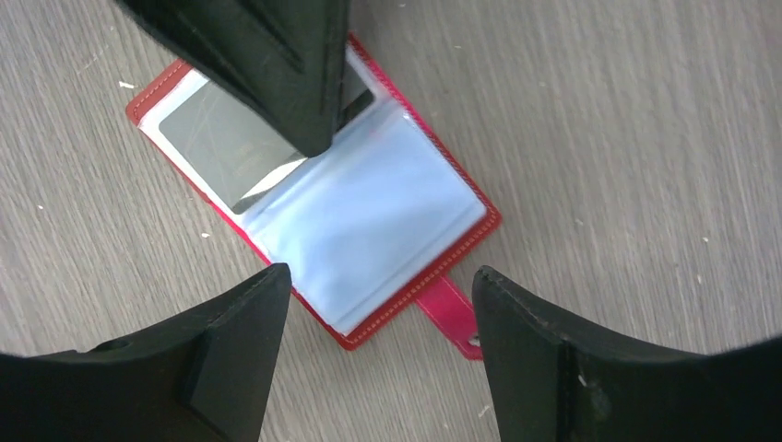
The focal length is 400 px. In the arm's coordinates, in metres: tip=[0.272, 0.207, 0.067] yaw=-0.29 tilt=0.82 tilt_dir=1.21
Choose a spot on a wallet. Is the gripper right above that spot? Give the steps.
Wallet: at (370, 212)
Going straight down, the gripper lands at: (372, 258)
Offset right in the image ≈ -0.001 m
Offset up in the image ≈ 0.023 m
Image right, in the arm's axes = (cos(yaw), sin(yaw)) = (cos(-0.29), sin(-0.29)) = (0.958, -0.286)
Image up, in the arm's axes = (-sin(yaw), cos(yaw)) = (0.286, 0.958)
Move = offset right × image right + offset up × image up = -0.001 × (0.958, -0.286) + 0.023 × (0.286, 0.958) = (0.006, 0.022) m
Target = tip + move = (0.272, 0.207) + (0.006, 0.022) = (0.278, 0.229) m
Distance to move = √(0.006² + 0.022²) = 0.023 m
Lined up (within 0.02 m)? 0.023 ≥ 0.02, so no
